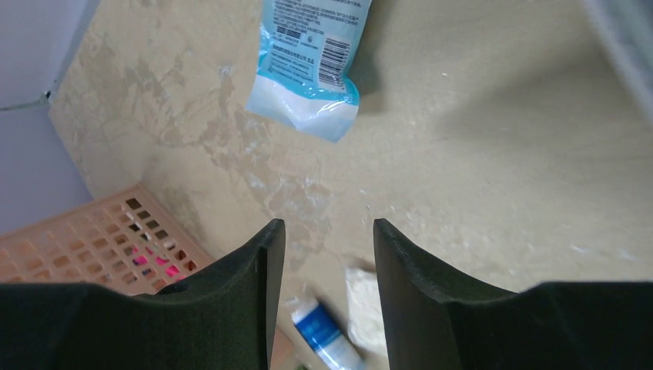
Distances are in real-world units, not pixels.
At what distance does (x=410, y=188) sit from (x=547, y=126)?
8.6cm

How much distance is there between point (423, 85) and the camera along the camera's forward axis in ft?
0.624

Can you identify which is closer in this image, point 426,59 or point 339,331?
point 426,59

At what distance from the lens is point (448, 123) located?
0.190 meters

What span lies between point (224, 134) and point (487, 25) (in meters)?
0.240

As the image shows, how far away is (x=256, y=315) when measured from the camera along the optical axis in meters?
0.092

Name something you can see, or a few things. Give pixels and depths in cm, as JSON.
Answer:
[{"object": "blue packet", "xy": [312, 61], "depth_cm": 20.0}]

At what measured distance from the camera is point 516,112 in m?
0.168

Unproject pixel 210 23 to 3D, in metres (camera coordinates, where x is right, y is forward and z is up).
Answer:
(-0.100, 0.272, 0.137)

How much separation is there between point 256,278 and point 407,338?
43 millimetres

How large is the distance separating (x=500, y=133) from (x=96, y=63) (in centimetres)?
48.3

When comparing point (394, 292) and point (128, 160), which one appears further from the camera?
point (128, 160)

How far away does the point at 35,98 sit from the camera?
0.613m

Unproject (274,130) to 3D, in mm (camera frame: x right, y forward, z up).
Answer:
(-48, 277, 50)

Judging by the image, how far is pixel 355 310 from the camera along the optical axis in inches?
11.04

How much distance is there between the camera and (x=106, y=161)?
0.536m

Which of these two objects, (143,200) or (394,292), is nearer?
(394,292)

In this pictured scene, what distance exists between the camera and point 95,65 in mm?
429
